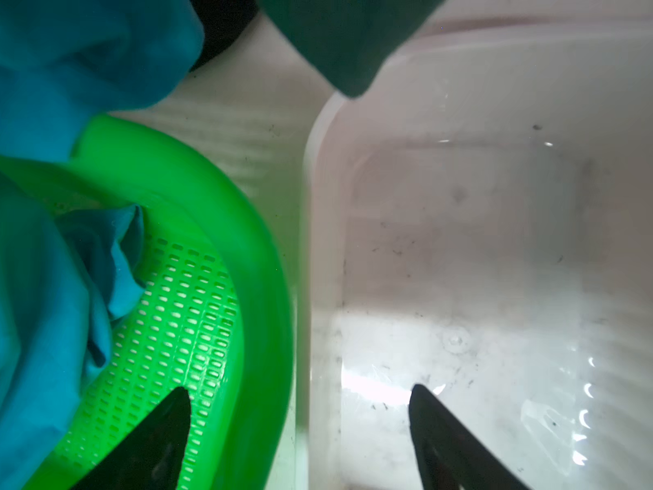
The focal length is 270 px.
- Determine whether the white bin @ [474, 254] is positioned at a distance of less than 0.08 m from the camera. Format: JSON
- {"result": false}
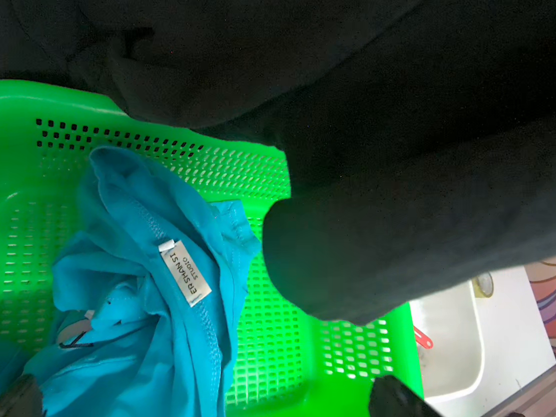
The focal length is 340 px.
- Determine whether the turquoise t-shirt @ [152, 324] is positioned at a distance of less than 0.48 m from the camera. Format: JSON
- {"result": true}
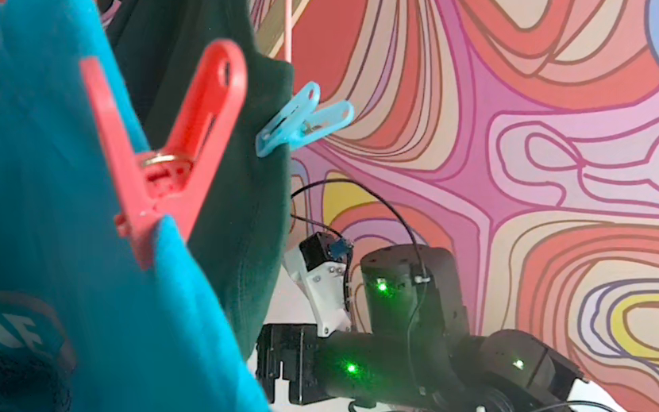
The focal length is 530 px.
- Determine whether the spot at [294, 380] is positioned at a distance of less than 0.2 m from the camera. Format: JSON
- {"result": false}
